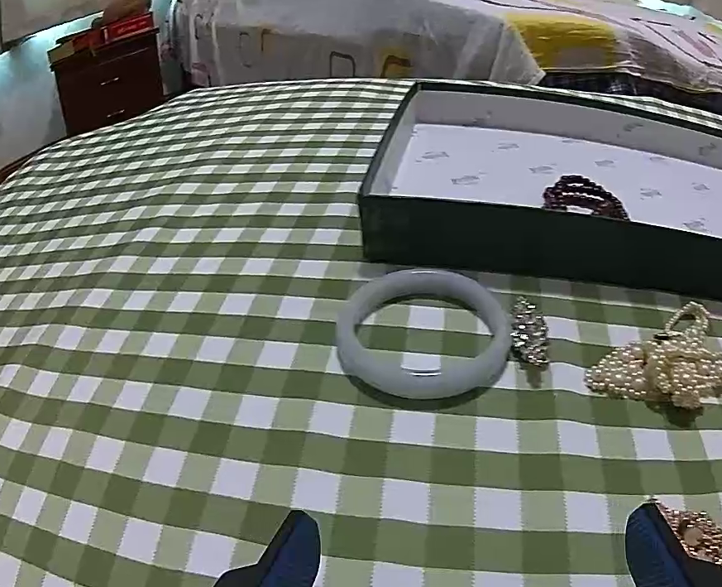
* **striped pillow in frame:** 0
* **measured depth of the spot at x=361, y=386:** 18.4 cm
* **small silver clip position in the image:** x=529, y=338
